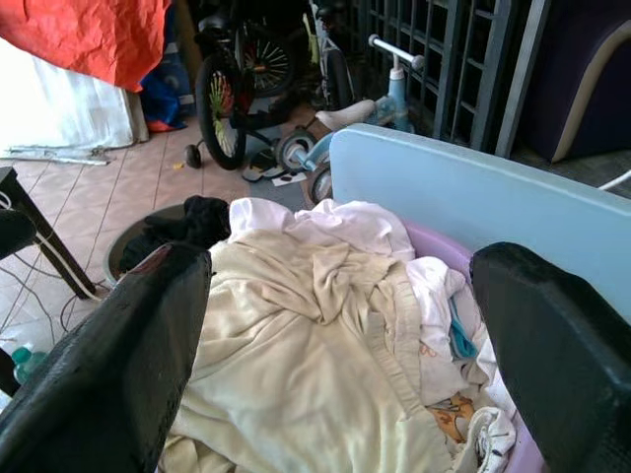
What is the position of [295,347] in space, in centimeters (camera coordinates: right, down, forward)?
(-1.6, 8.6, 30.1)

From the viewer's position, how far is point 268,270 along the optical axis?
34.6cm

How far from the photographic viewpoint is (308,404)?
27.8 cm

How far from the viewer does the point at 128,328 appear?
63 mm

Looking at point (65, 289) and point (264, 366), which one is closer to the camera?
point (264, 366)

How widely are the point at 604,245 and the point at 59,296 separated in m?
1.36

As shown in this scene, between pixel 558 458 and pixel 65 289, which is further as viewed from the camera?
pixel 65 289

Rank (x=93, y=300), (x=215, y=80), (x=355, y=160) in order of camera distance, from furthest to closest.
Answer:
(x=215, y=80) > (x=93, y=300) > (x=355, y=160)

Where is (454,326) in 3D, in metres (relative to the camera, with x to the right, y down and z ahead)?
(0.120, 0.082, 0.350)

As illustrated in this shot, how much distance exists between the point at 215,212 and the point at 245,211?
0.57m

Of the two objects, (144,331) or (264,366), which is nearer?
(144,331)

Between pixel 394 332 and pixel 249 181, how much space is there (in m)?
1.27

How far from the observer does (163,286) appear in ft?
0.24

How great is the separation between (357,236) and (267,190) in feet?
3.57

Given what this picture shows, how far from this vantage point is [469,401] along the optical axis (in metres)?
0.32

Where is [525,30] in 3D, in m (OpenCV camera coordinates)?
(0.580, -0.561, 1.113)

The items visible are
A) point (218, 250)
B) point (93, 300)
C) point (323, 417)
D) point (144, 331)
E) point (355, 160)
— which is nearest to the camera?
point (144, 331)

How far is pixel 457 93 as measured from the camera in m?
1.28

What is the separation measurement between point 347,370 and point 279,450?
2.82 inches

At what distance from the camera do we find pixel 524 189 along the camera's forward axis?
377 millimetres

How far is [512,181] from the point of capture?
15.05 inches

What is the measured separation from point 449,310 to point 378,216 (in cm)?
12.0

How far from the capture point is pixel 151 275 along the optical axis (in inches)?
2.98
